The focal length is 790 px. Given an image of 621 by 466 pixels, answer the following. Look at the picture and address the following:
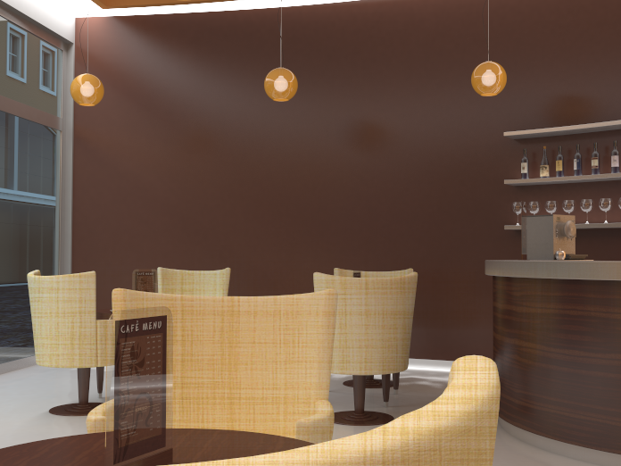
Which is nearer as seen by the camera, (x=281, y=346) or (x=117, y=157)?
(x=281, y=346)

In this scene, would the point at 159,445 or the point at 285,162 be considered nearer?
the point at 159,445

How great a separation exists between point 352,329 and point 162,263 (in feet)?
13.2

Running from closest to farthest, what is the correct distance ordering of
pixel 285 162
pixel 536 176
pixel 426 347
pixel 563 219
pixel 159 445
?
pixel 159 445 → pixel 563 219 → pixel 536 176 → pixel 426 347 → pixel 285 162

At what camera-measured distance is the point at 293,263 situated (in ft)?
27.5

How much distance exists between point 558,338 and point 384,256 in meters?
3.71

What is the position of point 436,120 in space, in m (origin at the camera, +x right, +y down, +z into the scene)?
(1.26, -1.13, 7.90)

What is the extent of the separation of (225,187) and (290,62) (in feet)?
4.96

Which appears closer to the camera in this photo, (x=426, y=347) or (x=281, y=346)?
(x=281, y=346)

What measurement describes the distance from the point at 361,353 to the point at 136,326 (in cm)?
367

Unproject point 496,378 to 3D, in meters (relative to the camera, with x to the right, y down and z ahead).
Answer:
(0.18, 0.14, 0.76)

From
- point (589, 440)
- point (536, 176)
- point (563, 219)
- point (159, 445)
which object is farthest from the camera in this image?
point (536, 176)

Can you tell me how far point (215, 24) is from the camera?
28.4ft

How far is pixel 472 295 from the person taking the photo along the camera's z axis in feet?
25.2

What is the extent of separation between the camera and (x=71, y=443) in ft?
6.16

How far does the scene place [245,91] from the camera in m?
8.56

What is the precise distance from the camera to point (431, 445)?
1.99ft

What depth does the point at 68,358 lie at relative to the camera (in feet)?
18.0

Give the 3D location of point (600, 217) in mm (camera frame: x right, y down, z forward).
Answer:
(2577, -139, 6983)

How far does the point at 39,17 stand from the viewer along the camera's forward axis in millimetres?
8121

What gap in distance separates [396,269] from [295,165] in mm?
1542

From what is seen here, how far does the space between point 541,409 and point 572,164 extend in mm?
3254

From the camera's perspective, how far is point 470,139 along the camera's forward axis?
7730 mm
